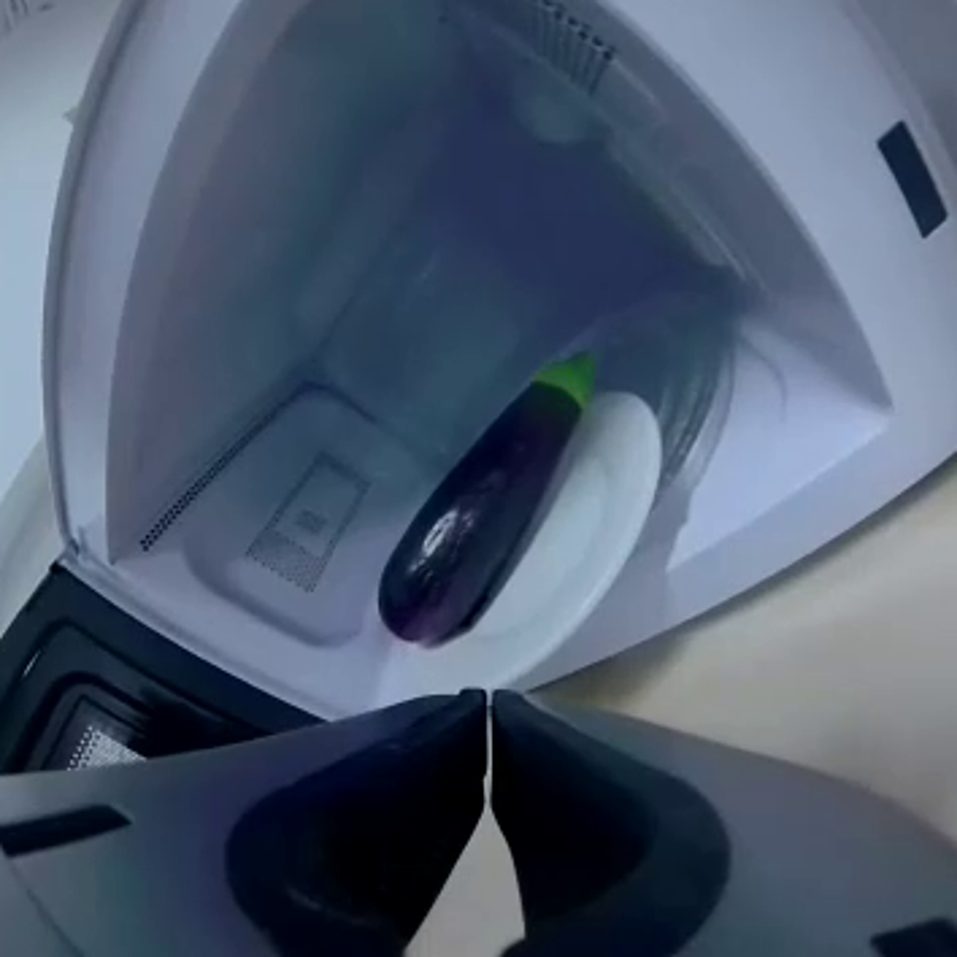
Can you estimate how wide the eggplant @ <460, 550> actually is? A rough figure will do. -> 4 centimetres.
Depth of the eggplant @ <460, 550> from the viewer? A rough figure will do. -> 16 centimetres.
